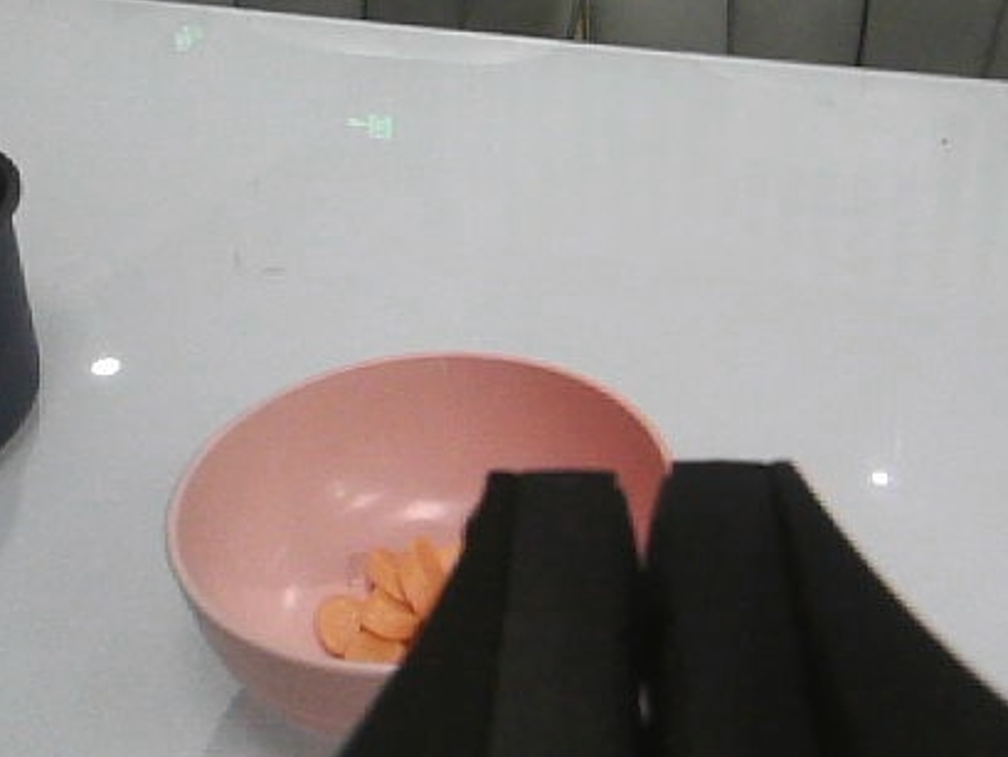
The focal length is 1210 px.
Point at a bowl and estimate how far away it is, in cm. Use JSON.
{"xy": [370, 454], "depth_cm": 40.0}
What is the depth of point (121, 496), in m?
0.415
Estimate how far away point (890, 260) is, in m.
0.593
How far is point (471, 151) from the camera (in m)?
0.710
